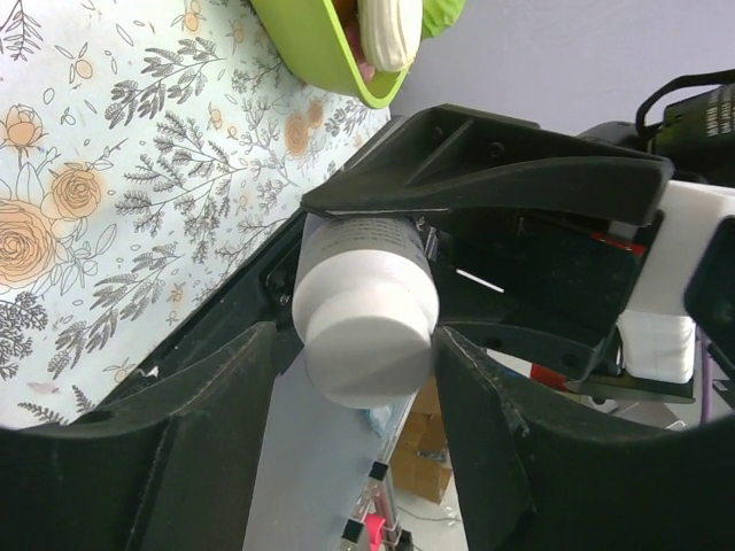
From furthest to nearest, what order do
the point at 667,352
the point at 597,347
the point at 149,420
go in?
the point at 667,352 > the point at 597,347 > the point at 149,420

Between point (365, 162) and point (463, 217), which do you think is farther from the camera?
point (463, 217)

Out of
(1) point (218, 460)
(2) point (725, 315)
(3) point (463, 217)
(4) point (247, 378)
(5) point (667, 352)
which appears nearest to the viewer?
(1) point (218, 460)

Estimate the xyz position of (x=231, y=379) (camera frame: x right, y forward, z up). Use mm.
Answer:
(-28, 98, -22)

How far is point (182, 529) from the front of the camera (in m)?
0.075

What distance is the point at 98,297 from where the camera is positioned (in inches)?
10.26

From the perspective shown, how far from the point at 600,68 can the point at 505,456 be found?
0.583 meters

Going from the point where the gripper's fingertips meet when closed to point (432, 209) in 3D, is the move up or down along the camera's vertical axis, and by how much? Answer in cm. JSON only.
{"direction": "up", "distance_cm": 4.3}

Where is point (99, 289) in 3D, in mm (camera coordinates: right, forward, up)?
(-151, 260, -6)

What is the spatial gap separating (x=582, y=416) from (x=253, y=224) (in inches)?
13.35

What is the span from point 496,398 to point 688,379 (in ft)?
1.476

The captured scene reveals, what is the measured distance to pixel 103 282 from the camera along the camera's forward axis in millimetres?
262

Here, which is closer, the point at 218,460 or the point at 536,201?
the point at 218,460

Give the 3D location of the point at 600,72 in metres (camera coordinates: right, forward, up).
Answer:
(0.284, 0.524, 0.243)

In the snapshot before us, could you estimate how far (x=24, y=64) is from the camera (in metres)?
0.209

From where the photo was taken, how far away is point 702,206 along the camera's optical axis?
6.30 inches

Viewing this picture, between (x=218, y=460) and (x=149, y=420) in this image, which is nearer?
(x=149, y=420)

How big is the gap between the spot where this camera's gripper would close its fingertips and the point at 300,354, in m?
0.353

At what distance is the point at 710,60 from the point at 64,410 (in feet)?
2.177

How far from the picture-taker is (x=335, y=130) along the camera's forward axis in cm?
48.6

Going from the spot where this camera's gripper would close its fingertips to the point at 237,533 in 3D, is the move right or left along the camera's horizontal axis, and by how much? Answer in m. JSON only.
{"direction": "left", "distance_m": 0.027}

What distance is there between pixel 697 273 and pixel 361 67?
293 millimetres

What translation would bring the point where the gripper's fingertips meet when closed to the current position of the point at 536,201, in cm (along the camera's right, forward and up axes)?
(6.6, 1.2, 4.6)

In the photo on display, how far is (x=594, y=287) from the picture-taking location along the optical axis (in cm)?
18.4

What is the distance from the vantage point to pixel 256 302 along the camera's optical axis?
0.403 meters

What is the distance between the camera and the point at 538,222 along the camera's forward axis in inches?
7.44

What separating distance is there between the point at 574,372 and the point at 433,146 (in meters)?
0.115
